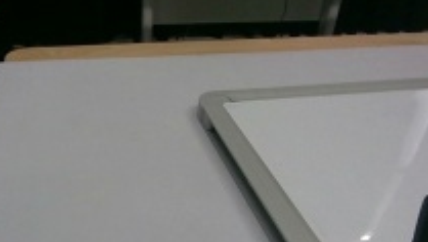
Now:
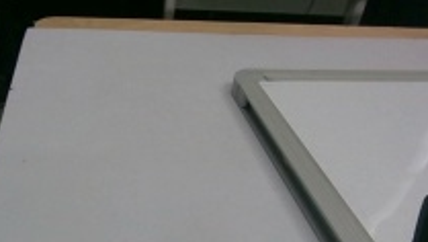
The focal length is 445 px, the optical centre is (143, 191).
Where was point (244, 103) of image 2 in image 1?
[209, 126]
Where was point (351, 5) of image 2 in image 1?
[325, 9]
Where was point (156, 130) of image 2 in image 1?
[123, 160]
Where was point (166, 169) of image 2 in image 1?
[132, 200]
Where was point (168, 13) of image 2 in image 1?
[146, 29]
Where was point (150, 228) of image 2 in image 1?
out of view
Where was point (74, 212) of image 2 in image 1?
out of view
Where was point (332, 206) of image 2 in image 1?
[294, 228]
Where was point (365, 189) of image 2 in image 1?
[327, 208]
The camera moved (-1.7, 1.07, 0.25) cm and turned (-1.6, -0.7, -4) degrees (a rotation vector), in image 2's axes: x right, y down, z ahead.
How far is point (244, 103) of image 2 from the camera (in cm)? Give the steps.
Same point in image 1: (209, 126)
Lens distortion: small
Corrected for the turn = (209, 126) rotated by (1.6, 0.7, 4) degrees = (220, 118)
Parallax in x = 220 - 244 = -24 px
Pixels from centre = 220 - 143 = 77 px
Depth = (focal length * move right - pixels from centre * move ahead) / parallax = (445 * (-1.7) - 77 * 0.25) / (-24) = (-756.5 - 19.25) / (-24) = -775.75 / (-24) = 32.3 cm
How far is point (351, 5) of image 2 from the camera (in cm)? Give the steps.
Same point in image 1: (325, 9)
Lens distortion: small
Corrected for the turn = (325, 9) rotated by (1.6, 0.7, 4) degrees = (346, 7)
Parallax in x = 346 - 351 = -5 px, too small to triangulate
Depth by eye: about 172.3 cm
